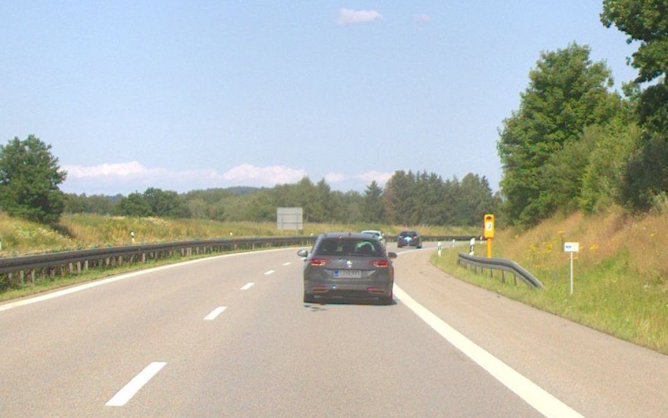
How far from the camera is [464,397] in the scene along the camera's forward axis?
20.8 meters

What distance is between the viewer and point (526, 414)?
18939 millimetres

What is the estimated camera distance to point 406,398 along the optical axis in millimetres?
20123

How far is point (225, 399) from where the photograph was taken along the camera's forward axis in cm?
1948

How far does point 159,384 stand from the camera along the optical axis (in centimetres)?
2110

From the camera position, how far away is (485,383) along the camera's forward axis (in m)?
22.6

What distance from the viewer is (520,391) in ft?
70.7

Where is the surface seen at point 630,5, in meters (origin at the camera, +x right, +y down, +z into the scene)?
(9.69, -6.60, 77.10)

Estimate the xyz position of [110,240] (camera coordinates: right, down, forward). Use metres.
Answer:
(-6.47, 0.92, 68.05)

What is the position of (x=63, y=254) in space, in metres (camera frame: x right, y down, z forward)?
(-6.19, 1.05, 53.82)

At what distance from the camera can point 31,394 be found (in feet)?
64.7

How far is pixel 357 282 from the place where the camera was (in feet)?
146

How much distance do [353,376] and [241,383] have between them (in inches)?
80.8

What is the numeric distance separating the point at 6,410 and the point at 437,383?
5.66 metres
